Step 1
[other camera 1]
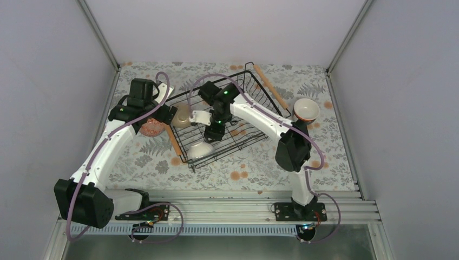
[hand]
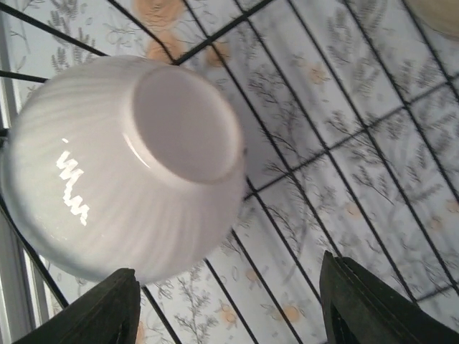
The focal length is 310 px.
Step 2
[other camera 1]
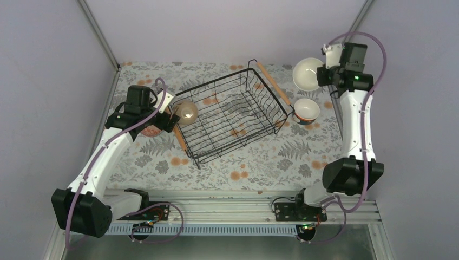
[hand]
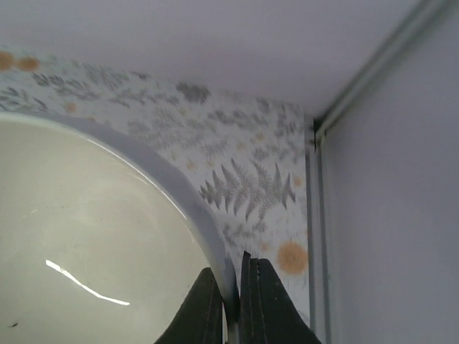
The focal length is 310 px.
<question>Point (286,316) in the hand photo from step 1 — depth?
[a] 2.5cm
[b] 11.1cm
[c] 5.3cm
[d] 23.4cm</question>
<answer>[d]</answer>
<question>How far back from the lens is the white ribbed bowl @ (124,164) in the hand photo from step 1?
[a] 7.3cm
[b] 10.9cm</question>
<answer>[b]</answer>
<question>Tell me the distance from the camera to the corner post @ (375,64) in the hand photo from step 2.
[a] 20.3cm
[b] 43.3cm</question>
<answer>[b]</answer>
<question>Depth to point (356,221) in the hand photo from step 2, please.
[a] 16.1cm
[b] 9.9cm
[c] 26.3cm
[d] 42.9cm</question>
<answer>[d]</answer>
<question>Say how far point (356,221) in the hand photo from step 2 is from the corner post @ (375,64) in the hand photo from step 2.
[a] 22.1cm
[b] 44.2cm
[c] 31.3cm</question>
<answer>[a]</answer>
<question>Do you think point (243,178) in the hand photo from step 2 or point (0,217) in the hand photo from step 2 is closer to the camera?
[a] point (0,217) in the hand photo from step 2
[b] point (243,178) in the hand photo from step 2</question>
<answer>[a]</answer>
